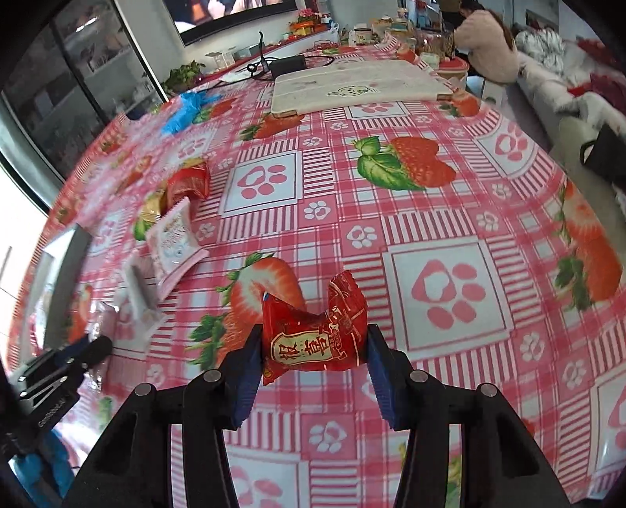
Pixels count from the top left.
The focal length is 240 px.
Please report how much more distance separates the camera from the point at [247, 218] than from the crinkled red foil snack packet at [315, 339]. [cm] A rough figure will do. Leave out the unit.
9
Is the distance from the camera to the point at [475, 301] smaller than the distance from the camera to the point at [458, 141]?
yes
Is it the case that the point at [343, 136] lies farther from the camera than the point at [371, 230]?
yes
